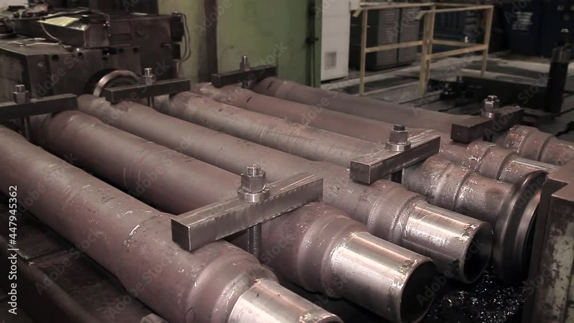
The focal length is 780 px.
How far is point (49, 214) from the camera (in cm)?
170.6
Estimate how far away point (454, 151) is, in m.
1.89
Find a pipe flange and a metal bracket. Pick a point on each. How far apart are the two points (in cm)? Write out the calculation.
Pipe flange: pixel (517, 230), depth ≈ 159.8 cm
Metal bracket: pixel (244, 211), depth ≈ 148.9 cm
Difference across the image ≈ 55.5 cm
Depth difference = 159.8 − 148.9 = 10.9 cm
Total distance = √(difference across the image² + depth difference²) = √(55.5² + 10.9²) = 56.6 cm
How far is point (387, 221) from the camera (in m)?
1.61
